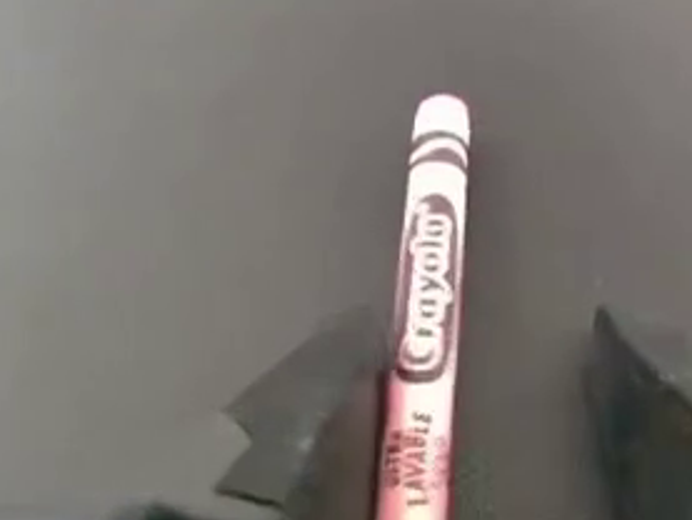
(1) Depth estimate for the spot at pixel 223,368, please. Give it in cm.
Solution: 11.1 cm.
(2) I want to know how far the single pink crayon at 420,311 is from the camera. Give it in cm.
Solution: 10.2 cm.
(3) What's the distance from my viewpoint to the spot at pixel 630,56, in cm?
Solution: 13.1 cm.
(4) depth check: the spot at pixel 660,188 vs the spot at pixel 350,336, which is farther
Solution: The spot at pixel 660,188.
(5) How much distance separates the camera from the spot at pixel 493,76, in cm?
Solution: 13.2 cm.
(6) Find the distance between the spot at pixel 368,363 and the camera. Give it in cm.
Solution: 8.7 cm.
(7) Please tell me the depth of the spot at pixel 528,251 as seen from the camera. Give it in cm.
Solution: 11.4 cm.
